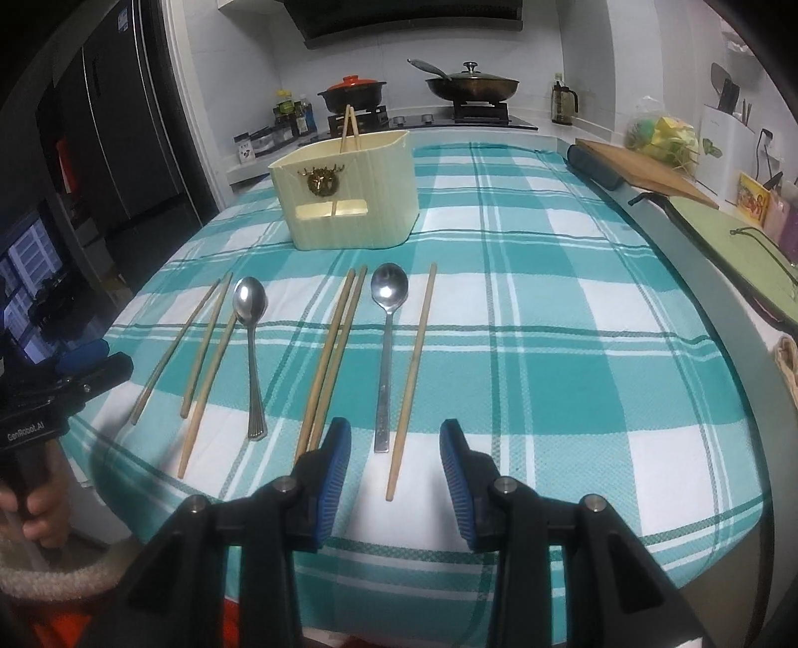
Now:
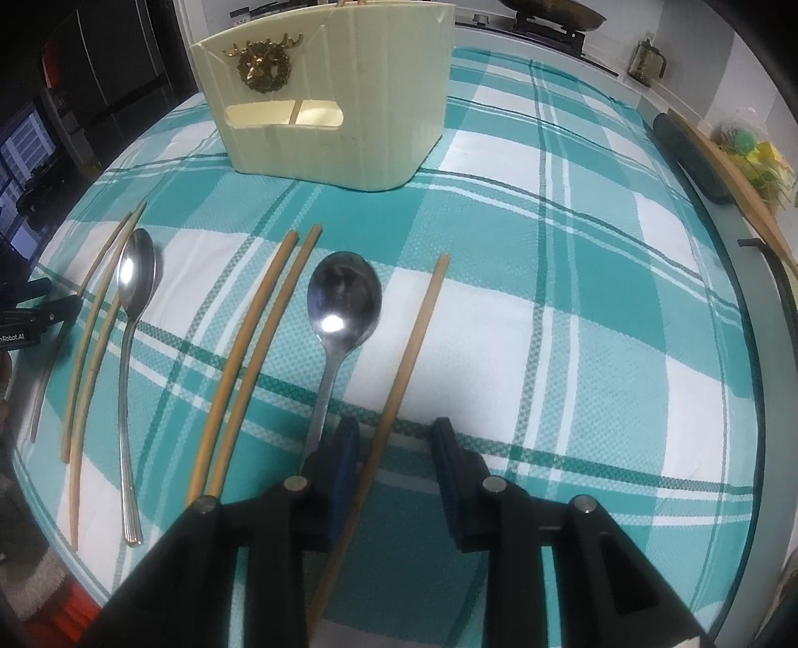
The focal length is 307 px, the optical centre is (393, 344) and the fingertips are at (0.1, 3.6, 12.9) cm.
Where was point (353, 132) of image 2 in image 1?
[375, 215]
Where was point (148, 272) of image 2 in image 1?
[261, 297]
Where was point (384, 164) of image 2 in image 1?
[393, 230]
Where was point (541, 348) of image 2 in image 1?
[492, 288]
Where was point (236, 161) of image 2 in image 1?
[300, 242]
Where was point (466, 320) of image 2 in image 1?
[450, 286]
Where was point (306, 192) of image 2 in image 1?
[351, 253]
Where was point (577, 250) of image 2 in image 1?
[507, 248]
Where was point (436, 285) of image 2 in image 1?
[432, 276]
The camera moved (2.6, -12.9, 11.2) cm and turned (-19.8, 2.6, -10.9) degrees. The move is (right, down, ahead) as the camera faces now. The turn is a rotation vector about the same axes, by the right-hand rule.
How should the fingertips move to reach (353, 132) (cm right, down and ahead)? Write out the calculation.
Same point in image 1: (375, 215)
Lens distortion: too large to triangulate
Depth by eye ≈ 14.1 cm
Right of the camera ≈ -2.3 cm
Down from the camera ≈ -11.9 cm
Offset = (right, down, depth) - fingertips = (-2.3, -11.9, 14.1) - (0.1, 3.6, 12.9) = (-2.4, -15.5, 1.2) cm
Between the fingers? no
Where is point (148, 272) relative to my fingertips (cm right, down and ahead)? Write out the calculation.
Same point in image 1: (261, 297)
Lens distortion: too large to triangulate
Depth by eye ≈ 14.9 cm
Right of the camera ≈ -16.0 cm
Down from the camera ≈ -4.7 cm
Offset = (right, down, depth) - fingertips = (-16.0, -4.7, 14.9) - (0.1, 3.6, 12.9) = (-16.1, -8.3, 2.0) cm
Between the fingers? no
